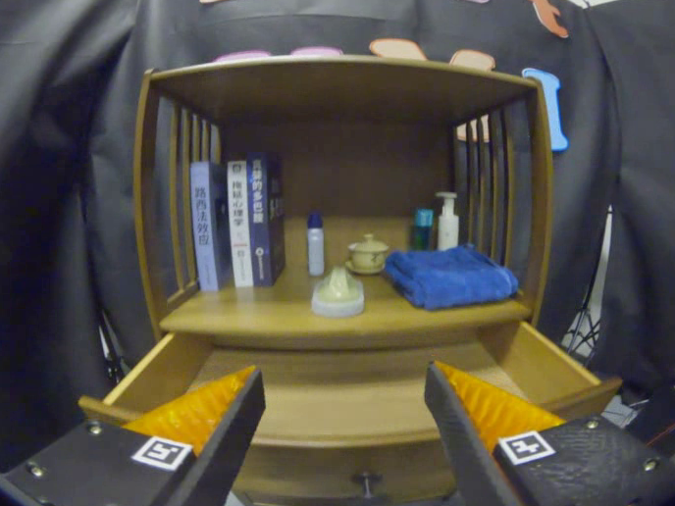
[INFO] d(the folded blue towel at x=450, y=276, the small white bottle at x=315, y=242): 274 millimetres
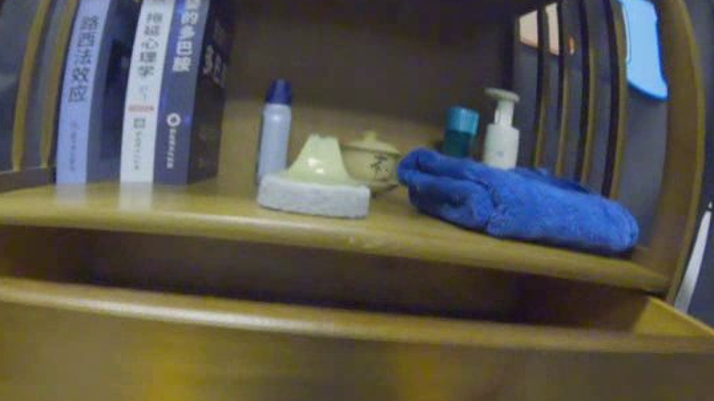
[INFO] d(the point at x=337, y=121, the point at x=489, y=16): 328 millimetres
